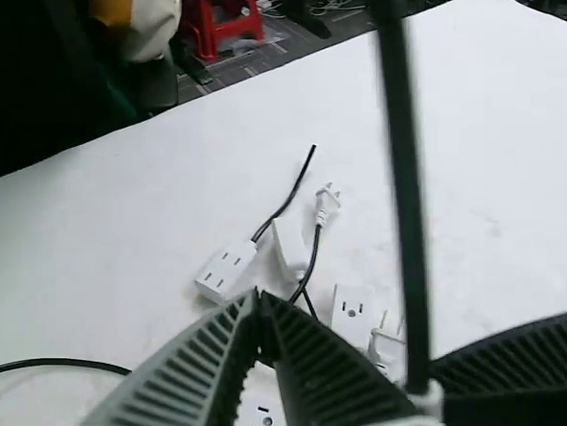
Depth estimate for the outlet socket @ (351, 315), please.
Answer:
30.2 cm from the camera.
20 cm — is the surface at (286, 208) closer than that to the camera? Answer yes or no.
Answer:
No.
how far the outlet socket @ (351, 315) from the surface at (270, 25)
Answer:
My estimate is 226.0 cm.
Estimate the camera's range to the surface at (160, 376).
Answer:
Somewhere near 9.1 cm.
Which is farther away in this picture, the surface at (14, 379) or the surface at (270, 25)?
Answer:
Probably the surface at (270, 25).
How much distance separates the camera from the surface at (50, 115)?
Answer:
Approximately 45.2 cm.
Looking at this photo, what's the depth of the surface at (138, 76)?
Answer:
Looks like 66.3 cm.
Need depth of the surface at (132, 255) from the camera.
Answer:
Approximately 37.6 cm.
